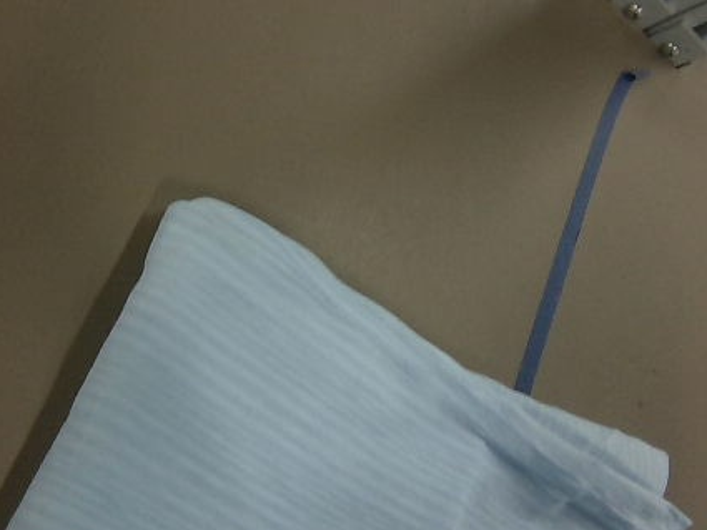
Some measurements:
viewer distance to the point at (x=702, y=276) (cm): 44
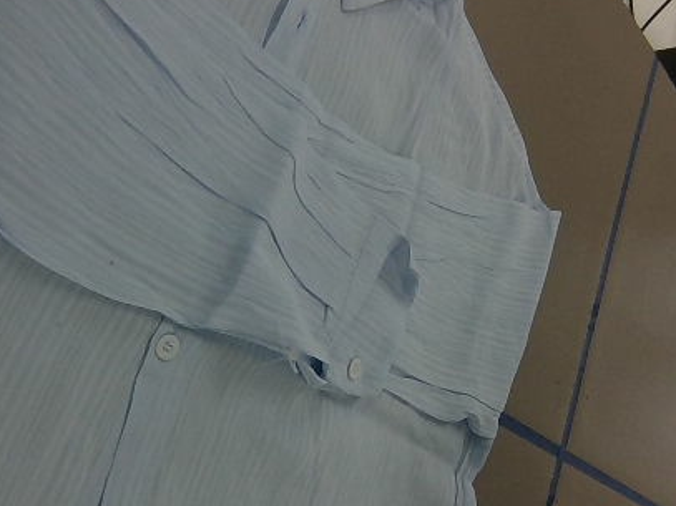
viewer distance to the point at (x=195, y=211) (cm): 37
